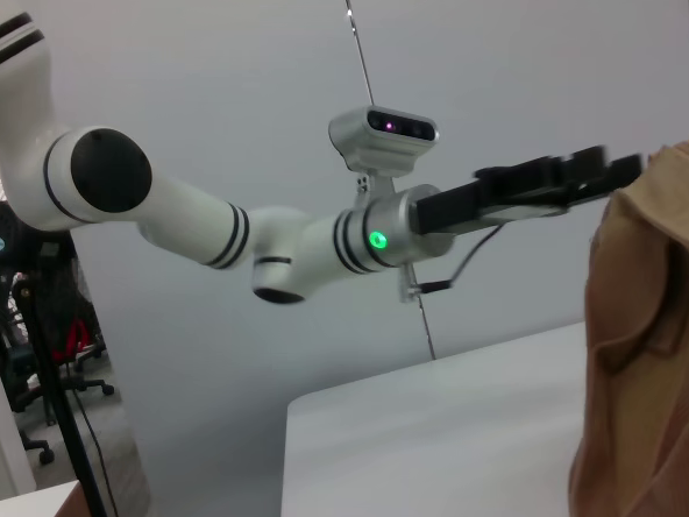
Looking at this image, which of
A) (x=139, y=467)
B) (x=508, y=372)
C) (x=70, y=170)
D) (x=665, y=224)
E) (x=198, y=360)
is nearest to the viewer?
(x=665, y=224)

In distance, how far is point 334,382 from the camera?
2.960 feet

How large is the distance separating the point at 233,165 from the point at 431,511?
0.468 metres

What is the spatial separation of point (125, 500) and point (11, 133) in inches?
107.62

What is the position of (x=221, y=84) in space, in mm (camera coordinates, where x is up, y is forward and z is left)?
(204, 828, 144)

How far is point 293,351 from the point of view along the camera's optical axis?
0.895 meters

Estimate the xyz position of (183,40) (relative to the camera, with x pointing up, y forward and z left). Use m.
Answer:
(0.253, 0.819, 0.187)

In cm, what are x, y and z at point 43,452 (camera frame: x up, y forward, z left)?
(-103.8, 381.4, 161.1)

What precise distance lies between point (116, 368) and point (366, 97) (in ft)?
1.505

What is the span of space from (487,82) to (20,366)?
159.08 inches

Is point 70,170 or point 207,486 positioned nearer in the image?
point 70,170

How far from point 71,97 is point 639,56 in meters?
0.675

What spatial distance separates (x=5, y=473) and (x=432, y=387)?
8.357 feet

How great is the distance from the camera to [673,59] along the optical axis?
2.831ft

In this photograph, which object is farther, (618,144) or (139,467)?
(139,467)

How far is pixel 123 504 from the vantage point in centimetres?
289.4

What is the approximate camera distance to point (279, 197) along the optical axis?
846 millimetres

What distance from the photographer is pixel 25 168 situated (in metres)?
0.520

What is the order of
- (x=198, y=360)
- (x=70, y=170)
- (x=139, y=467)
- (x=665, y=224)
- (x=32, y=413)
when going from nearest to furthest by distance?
(x=665, y=224), (x=70, y=170), (x=198, y=360), (x=139, y=467), (x=32, y=413)

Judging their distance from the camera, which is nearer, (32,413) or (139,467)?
(139,467)

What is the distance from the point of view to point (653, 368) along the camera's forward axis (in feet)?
1.178

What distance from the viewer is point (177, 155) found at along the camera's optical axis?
0.832 metres

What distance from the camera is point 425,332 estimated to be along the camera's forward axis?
88.9 cm
